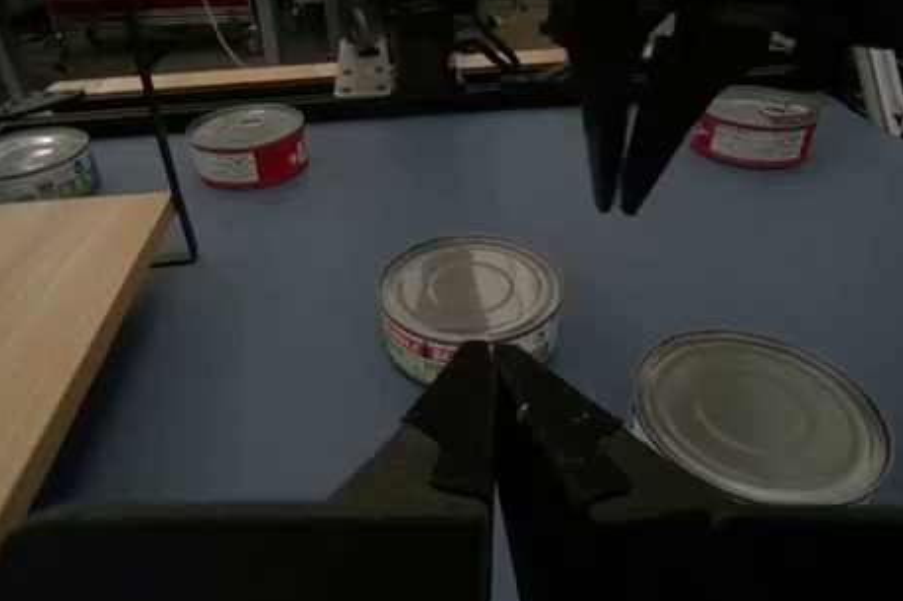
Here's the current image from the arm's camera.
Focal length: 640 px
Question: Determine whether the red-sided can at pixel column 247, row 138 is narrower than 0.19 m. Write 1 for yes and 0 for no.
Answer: 1

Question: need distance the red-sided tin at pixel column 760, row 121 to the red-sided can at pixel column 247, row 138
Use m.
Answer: 0.361 m.

